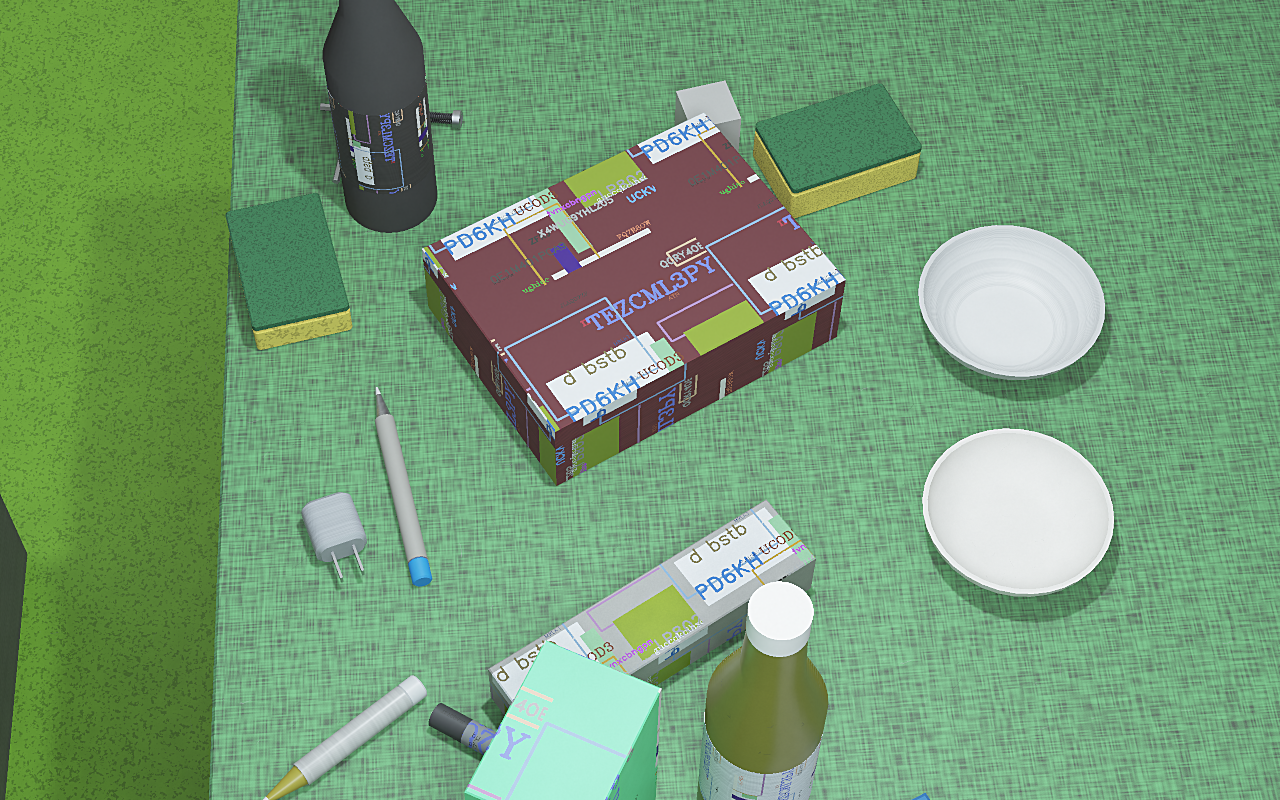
what is distance of the point at 632,325 to the camera
Tell me briefly.
=> Estimated at 128 centimetres.
The plug @ 334,528 and the bowl @ 1017,512: distance? Tell me briefly.
=> Somewhere around 40 centimetres.
How far away does the bowl @ 1017,512 sit from the point where this was shot? Tell me briefly.
=> Depth: 128 centimetres.
what is distance between the sponge @ 836,150 and the marker @ 402,494
Tell me briefly.
=> About 36 centimetres apart.
What's the camera depth reading for the plug @ 334,528? Answer in a sentence.
=> It's roughly 125 centimetres from the lens.
